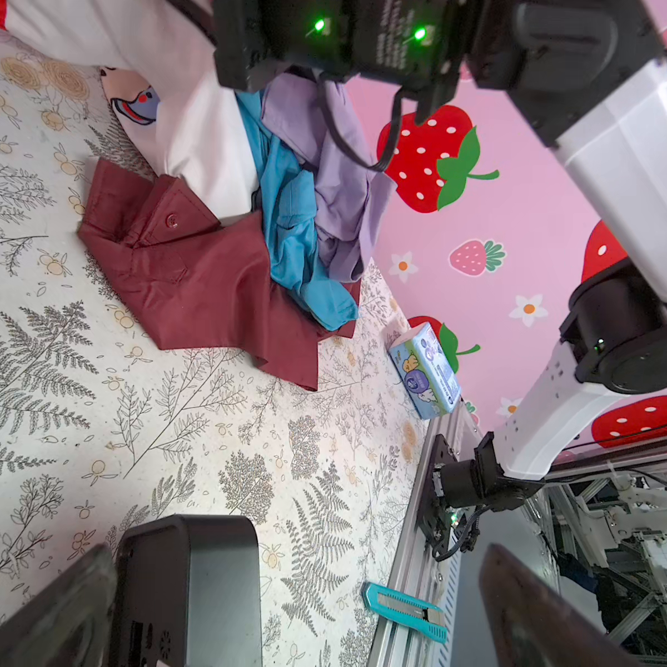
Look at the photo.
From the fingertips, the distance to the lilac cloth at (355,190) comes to 13.6 in.
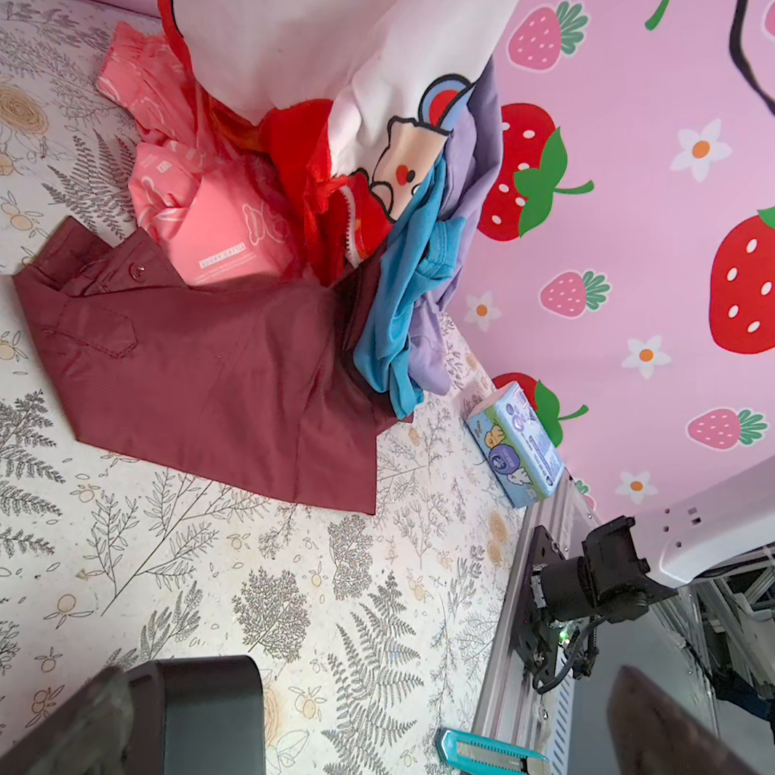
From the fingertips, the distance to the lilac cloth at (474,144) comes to 16.0 in.
